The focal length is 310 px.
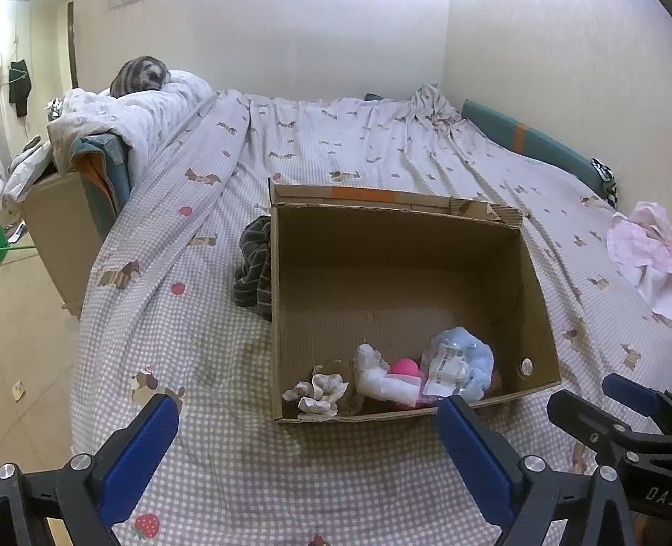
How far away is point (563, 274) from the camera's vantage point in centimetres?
50.9

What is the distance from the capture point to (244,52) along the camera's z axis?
4.183 feet

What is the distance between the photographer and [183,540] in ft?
0.512

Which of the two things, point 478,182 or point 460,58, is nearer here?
point 478,182

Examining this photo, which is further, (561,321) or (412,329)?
(561,321)

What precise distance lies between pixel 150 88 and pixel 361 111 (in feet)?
3.048

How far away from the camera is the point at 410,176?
30.58 inches

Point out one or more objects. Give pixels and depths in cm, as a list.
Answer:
- dark striped garment [256,268]: 36.3 cm
- white cloth toy [377,373]: 27.3 cm
- light blue fluffy cloth [480,361]: 28.0 cm
- bed [220,467]: 21.0 cm
- pink ball [407,369]: 28.4 cm
- bunched duvet [135,114]: 47.9 cm

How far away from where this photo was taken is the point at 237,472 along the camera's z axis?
20.7cm

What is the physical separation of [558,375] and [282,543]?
30.3cm

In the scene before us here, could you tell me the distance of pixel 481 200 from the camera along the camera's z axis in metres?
0.733

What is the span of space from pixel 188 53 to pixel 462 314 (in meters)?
1.698

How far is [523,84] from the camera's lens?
1081 mm

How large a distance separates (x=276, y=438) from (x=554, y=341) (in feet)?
0.961

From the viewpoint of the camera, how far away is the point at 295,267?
0.360m

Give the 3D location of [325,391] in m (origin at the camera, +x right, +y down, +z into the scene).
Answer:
(-0.008, 0.104, 0.259)

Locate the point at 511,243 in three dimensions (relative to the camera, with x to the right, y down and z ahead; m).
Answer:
(0.215, -0.041, 0.336)

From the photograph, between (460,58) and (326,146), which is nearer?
(326,146)
